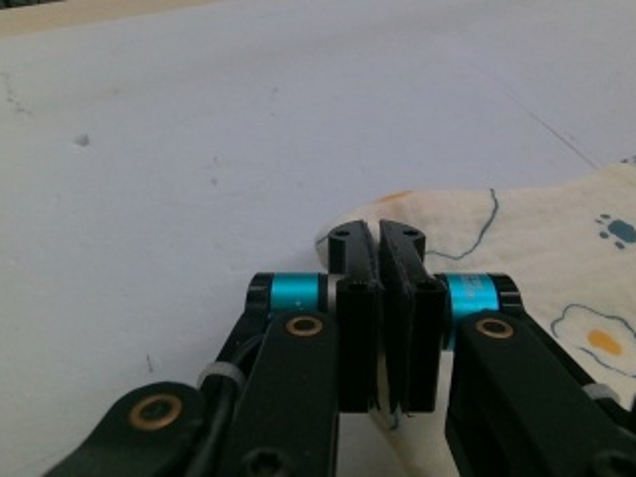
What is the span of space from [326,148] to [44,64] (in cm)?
14.3

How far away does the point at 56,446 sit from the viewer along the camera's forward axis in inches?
4.33

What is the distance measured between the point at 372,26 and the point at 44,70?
16.9cm

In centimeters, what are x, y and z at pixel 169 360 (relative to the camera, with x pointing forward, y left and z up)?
(12.4, 4.2, -3.5)

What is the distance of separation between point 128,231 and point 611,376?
0.533 ft

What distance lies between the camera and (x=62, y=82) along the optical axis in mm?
200

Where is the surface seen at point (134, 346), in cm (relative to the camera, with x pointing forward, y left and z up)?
(12.7, 5.3, -3.1)

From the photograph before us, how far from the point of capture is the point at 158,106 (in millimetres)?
192

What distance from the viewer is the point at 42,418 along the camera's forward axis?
0.114 m

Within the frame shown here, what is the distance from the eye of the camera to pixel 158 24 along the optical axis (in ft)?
0.767

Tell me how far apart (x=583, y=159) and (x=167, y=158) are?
0.581 feet

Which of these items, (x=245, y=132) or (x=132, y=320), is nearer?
(x=132, y=320)

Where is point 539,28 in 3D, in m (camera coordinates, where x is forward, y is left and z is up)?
(0.254, -0.134, 0.126)

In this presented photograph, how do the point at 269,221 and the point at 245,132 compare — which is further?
the point at 245,132

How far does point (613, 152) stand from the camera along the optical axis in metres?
0.190

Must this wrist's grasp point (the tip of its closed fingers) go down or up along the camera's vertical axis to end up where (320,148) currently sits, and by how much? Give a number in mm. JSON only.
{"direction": "up", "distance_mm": 45}

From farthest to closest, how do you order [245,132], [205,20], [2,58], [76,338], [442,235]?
[205,20] → [2,58] → [245,132] → [442,235] → [76,338]

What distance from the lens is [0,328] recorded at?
0.419 feet

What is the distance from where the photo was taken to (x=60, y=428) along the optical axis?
112 mm

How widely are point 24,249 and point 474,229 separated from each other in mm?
155

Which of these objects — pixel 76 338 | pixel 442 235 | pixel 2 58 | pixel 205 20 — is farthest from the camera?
pixel 205 20

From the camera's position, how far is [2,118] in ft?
0.600

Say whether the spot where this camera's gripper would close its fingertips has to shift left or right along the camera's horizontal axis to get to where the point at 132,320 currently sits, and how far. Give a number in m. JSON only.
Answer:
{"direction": "left", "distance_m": 0.069}

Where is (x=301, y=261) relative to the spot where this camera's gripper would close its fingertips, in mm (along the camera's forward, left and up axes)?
(34, 18, 0)

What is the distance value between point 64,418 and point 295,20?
22.0 cm

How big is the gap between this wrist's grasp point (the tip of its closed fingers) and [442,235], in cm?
5.2

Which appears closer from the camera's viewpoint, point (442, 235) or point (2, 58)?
point (442, 235)
